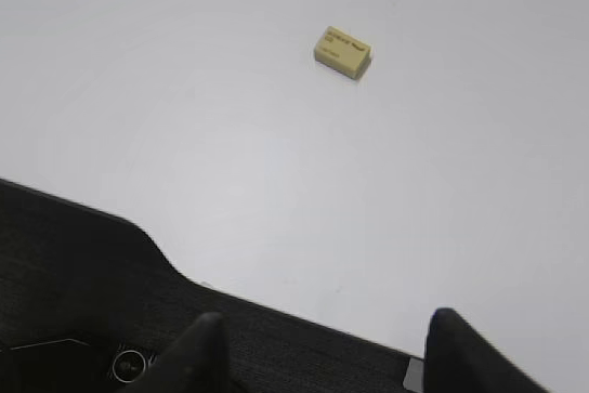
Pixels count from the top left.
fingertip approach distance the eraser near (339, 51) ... 0.266 m
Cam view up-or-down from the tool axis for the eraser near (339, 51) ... up
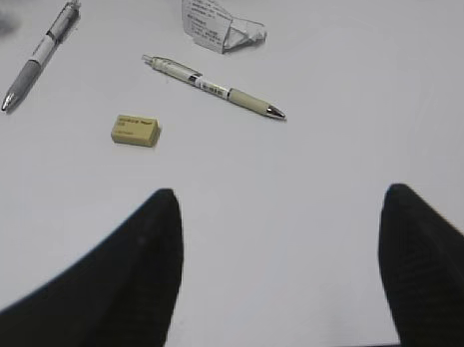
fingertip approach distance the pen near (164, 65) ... 0.330 m
